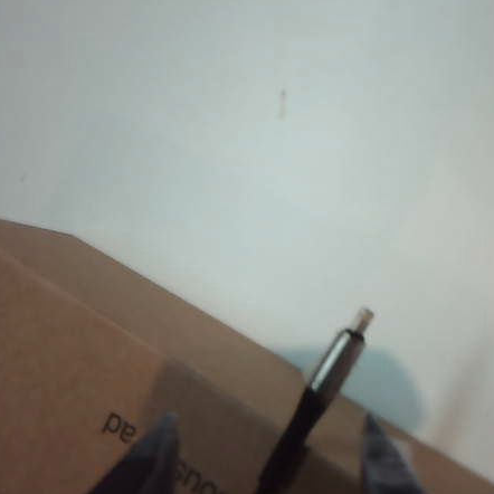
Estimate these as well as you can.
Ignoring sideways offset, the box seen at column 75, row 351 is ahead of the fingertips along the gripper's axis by 5.1 centimeters.
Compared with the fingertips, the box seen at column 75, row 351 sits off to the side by 6.4 centimeters left.
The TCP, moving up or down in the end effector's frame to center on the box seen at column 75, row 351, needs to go 2.7 centimeters down.
